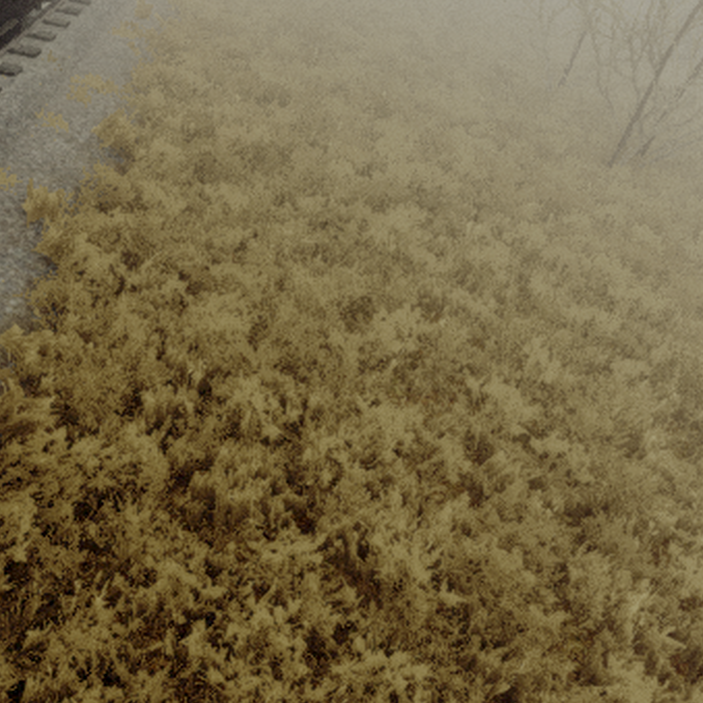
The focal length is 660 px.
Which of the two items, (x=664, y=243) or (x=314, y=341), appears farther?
(x=664, y=243)

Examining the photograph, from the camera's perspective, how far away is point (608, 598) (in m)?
5.43

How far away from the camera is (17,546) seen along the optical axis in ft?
12.8

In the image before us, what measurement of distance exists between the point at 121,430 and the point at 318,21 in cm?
1565

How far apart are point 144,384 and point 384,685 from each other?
284cm

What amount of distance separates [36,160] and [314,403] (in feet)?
15.0

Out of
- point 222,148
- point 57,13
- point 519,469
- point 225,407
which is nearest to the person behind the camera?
point 225,407

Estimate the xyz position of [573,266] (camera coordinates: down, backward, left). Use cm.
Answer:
(-120, -954, -287)

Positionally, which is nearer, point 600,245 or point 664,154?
point 600,245

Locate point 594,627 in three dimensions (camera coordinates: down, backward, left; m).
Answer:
(1.86, -5.17, -1.59)

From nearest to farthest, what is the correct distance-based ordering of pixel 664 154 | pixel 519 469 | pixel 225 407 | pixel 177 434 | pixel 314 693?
pixel 314 693 → pixel 225 407 → pixel 177 434 → pixel 519 469 → pixel 664 154

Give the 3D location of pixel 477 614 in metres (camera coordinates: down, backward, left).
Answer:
(1.73, -4.88, -0.78)

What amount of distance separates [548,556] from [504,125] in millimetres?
10647

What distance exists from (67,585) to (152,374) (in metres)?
1.97

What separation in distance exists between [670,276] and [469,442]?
5.08 metres

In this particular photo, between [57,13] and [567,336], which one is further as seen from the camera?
[57,13]

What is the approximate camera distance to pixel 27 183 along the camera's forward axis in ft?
22.3

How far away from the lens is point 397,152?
10767 mm

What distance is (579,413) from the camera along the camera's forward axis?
6.31m

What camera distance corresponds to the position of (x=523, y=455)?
6.23 meters

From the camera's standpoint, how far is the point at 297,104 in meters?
11.8

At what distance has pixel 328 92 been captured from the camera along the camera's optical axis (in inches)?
514

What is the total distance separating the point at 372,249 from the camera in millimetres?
8271
